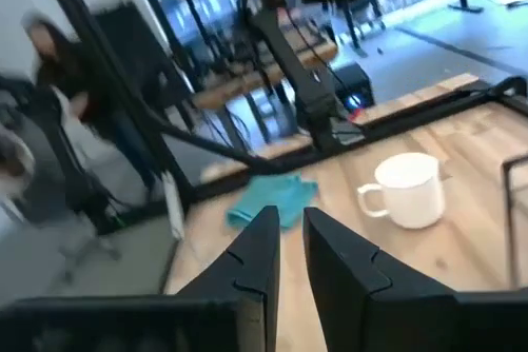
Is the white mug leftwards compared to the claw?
No
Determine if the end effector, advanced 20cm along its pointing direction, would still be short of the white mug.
Yes
